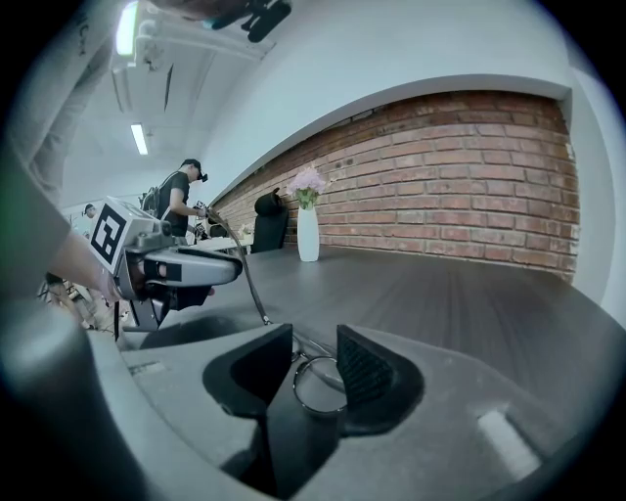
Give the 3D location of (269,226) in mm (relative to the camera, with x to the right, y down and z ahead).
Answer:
(-329, -177, 1063)

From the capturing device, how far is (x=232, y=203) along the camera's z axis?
1.901m

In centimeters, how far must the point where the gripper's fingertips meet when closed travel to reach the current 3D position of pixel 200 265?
12.5

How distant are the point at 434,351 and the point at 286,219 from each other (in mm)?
928

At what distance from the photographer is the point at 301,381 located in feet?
0.348

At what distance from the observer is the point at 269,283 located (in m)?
0.342

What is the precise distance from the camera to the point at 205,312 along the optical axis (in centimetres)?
21.4

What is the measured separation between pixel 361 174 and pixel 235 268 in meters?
0.723

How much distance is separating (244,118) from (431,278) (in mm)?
1951

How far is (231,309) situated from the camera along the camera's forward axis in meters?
0.229

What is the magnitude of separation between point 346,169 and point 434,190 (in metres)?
0.437

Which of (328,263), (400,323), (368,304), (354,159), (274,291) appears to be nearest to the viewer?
(400,323)

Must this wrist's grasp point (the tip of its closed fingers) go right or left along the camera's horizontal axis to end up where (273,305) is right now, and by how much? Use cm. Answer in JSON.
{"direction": "left", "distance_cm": 6.2}

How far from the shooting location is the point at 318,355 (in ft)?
0.441

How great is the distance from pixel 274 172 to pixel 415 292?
1.273 m

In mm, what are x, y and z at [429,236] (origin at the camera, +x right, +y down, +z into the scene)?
(473, -57, 510)

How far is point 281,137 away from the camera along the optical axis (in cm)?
82.3

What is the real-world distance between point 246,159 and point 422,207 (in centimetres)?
141.2

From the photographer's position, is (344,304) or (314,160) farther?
(314,160)

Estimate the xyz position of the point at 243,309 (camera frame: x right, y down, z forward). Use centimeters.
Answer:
(-12.2, 10.2, 23.0)

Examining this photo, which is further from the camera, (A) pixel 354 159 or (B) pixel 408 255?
(A) pixel 354 159

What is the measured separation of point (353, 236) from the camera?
2.486 ft

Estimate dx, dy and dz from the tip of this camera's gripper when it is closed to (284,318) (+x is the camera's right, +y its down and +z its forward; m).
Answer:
(-0.036, 0.046, 0.096)

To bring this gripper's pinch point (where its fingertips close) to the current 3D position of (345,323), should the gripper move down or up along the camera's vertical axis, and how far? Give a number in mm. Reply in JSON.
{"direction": "down", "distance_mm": 45}

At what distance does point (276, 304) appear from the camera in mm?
242

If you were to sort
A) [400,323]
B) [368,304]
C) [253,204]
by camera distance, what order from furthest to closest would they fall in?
[253,204], [368,304], [400,323]
